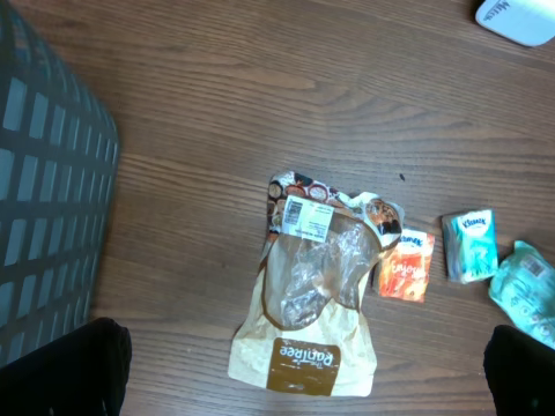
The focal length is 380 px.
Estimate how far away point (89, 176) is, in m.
0.315
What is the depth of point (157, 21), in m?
0.395
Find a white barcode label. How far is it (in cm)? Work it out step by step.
Location: (306, 217)
Endpoints: (283, 212), (328, 225)
Size in the image = √((328 − 283)² + (225 − 212)²) = 47 px
True size ≈ 4.8 cm
Distance from the camera = focal length × true size ÷ size in the image = 380 × 4.8 ÷ 47 = 38.8 cm
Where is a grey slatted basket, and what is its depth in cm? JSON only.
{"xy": [27, 143], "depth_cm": 20.8}
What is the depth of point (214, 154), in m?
0.399
